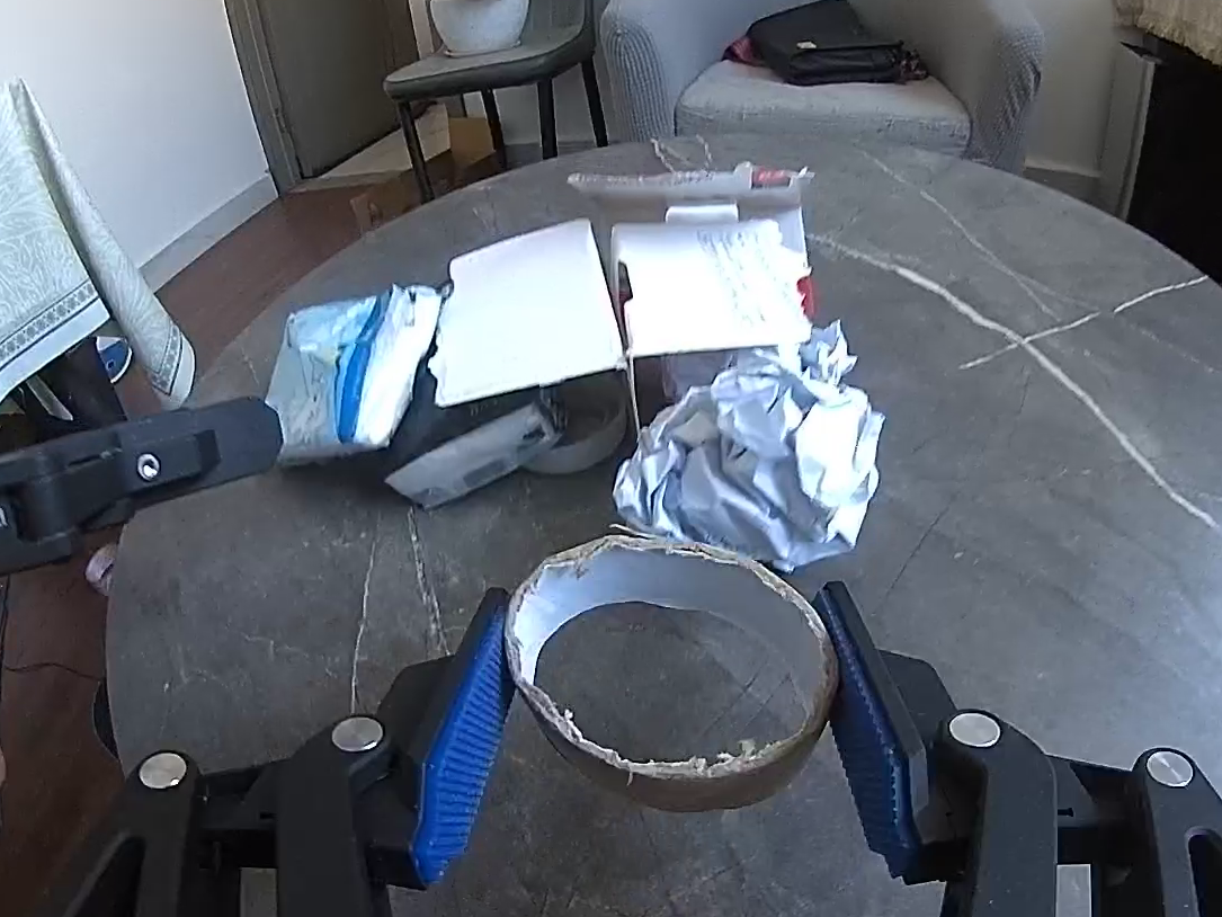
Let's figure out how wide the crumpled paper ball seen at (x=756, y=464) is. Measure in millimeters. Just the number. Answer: 61
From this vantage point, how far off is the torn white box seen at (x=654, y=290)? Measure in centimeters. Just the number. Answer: 19.0
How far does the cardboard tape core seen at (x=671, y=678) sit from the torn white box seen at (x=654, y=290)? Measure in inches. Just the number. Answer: 4.0
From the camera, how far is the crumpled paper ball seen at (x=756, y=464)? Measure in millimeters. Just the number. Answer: 137
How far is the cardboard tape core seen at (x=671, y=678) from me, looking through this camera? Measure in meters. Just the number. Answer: 0.148
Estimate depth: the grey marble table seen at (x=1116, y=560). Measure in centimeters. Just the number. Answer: 15.5
